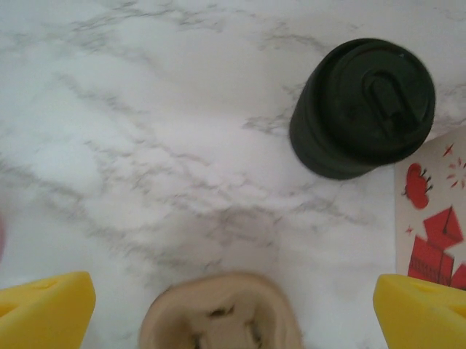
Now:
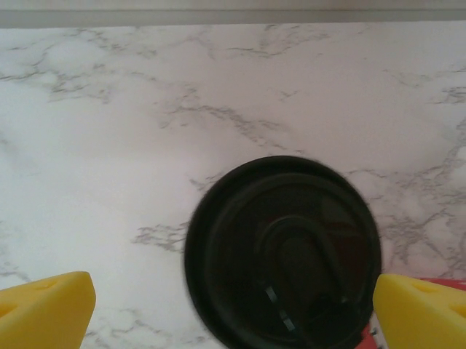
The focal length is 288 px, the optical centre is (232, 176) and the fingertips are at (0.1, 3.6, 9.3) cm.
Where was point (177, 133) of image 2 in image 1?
[272, 54]
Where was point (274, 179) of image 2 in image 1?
[368, 47]
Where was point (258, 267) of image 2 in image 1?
[360, 95]
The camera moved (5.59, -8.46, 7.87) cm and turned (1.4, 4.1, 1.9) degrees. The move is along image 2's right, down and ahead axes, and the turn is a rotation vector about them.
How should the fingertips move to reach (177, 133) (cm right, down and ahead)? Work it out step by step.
Same point in image 1: (272, 54)
Lens distortion: small
Corrected for the turn = (272, 54) rotated by (-1.4, -4.1, -1.9) degrees = (247, 62)
Shift in y = 62 - 133 = -71 px
Pixels from centre = 62 - 176 = -114 px
Depth = (focal length × move down - pixels from centre × move ahead) / shift = (288 × (-8.46) - (-114) × 7.87) / (-71) = (-2436.48 - (-897.18)) / (-71) = -1539.3 / (-71) = 21.7 cm
Right of the camera = (x - centre x) × depth / focal length = (177 - 232) × 21.7 / 288 = -4.1 cm
Down from the camera = (y - centre y) × depth / focal length = (133 - 176) × 21.7 / 288 = -3.2 cm
From the fingertips = (right, down, depth) - fingertips = (-4.1, -3.2, 21.7) - (0.1, 3.6, 9.3) = (-4.2, -6.8, 12.4) cm
Is that point where the fingertips would close? no
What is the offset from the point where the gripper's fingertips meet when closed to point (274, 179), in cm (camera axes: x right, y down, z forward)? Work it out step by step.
Same point in image 1: (368, 47)
Lens distortion: small
Corrected for the turn = (368, 47) rotated by (-1.4, -4.1, -1.9) degrees = (338, 55)
Shift in y = 55 - 179 = -124 px
Pixels from centre = 55 - 176 = -121 px
Depth = (focal length × move down - pixels from centre × move ahead) / shift = (288 × (-8.46) - (-121) × 7.87) / (-124) = (-2436.48 - (-952.27)) / (-124) = -1484.21 / (-124) = 12.0 cm
Right of the camera = (x - centre x) × depth / focal length = (274 - 232) × 12.0 / 288 = 1.8 cm
Down from the camera = (y - centre y) × depth / focal length = (179 - 176) × 12.0 / 288 = 0.1 cm
From the fingertips = (right, down, depth) - fingertips = (1.8, 0.1, 12.0) - (0.1, 3.6, 9.3) = (1.7, -3.5, 2.7) cm
Is that point where the fingertips would close? no
